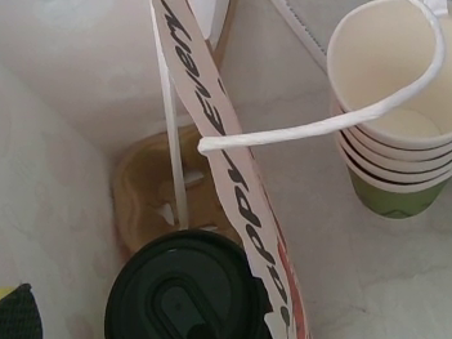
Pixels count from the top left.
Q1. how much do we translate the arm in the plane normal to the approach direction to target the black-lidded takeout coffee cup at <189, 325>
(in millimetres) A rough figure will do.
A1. 47 mm left, then 134 mm down

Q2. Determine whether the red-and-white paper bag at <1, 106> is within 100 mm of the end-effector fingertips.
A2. No

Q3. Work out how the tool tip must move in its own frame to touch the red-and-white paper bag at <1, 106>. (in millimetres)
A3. 154 mm left, then 42 mm down, then 182 mm forward

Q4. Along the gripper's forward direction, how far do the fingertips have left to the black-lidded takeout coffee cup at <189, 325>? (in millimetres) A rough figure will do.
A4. ~116 mm

